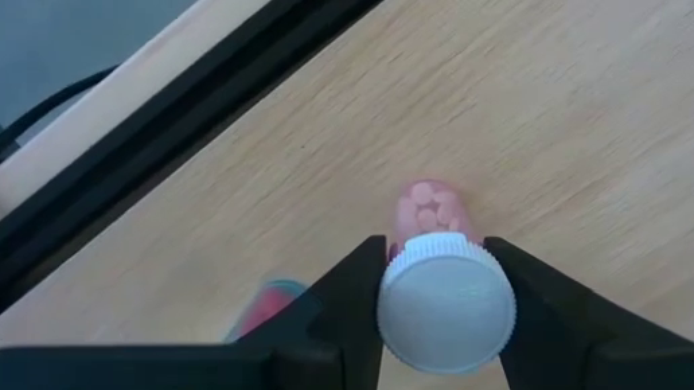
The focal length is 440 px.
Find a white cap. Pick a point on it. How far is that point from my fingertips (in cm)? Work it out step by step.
Where the fingertips would meet: at (436, 255), depth ≈ 11.0 cm
White cap: at (448, 296), depth ≈ 8.0 cm
Ahead = object depth − fingertip depth = 8.0 − 11.0 = -3.0 cm
Right of the fingertips ≈ -0.1 cm
Down from the fingertips ≈ 0.2 cm
Straight-line distance = √(ahead² + right² + down²) = √((-3.0)² + (-0.1)² + 0.2²) = 3.0 cm
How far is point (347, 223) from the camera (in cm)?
14.8
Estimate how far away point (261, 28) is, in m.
0.16
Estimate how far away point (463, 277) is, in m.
0.08
